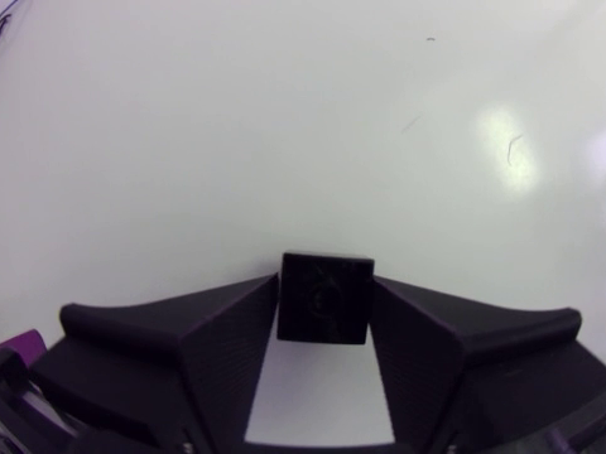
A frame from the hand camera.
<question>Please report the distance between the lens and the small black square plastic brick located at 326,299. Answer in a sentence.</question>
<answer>From where the picture was taken, the small black square plastic brick located at 326,299 is about 0.097 m away.</answer>
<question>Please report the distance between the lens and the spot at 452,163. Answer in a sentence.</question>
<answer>From where the picture was taken, the spot at 452,163 is about 0.125 m away.</answer>
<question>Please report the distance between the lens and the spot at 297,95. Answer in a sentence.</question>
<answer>From where the picture was taken, the spot at 297,95 is about 0.132 m away.</answer>
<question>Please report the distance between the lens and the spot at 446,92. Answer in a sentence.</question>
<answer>From where the picture was taken, the spot at 446,92 is about 0.127 m away.</answer>
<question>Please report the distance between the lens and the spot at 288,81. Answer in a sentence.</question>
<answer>From where the picture was taken, the spot at 288,81 is about 0.132 m away.</answer>
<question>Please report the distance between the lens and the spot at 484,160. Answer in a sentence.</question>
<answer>From where the picture was taken, the spot at 484,160 is about 0.124 m away.</answer>
